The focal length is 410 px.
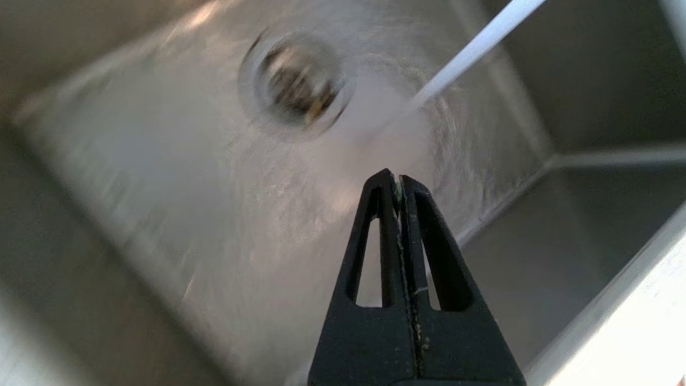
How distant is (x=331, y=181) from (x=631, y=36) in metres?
0.33

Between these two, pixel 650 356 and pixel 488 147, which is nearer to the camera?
pixel 650 356

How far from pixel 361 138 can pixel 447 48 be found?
0.16m

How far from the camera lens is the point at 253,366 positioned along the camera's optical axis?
0.42m

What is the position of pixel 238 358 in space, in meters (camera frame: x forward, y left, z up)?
(0.419, 0.107, -0.171)

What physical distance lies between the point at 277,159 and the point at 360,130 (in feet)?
0.34

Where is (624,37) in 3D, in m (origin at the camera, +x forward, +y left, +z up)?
(0.384, -0.273, 0.151)

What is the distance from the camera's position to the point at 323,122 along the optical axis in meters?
0.47

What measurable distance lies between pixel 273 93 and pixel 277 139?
5.2cm

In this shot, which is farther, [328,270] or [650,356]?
[328,270]

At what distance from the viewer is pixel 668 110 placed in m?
0.39

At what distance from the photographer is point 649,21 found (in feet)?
1.18

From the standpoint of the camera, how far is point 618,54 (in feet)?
1.31

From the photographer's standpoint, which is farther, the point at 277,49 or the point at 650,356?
the point at 277,49

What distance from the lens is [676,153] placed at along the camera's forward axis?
399 mm

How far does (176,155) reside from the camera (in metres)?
0.43

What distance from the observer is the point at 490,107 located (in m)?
0.51

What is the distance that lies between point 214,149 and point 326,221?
0.465 feet

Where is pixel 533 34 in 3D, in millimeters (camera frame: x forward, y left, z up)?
(465, -221, 183)

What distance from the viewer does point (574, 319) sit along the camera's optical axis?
31.4 centimetres

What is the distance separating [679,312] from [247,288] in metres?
0.39
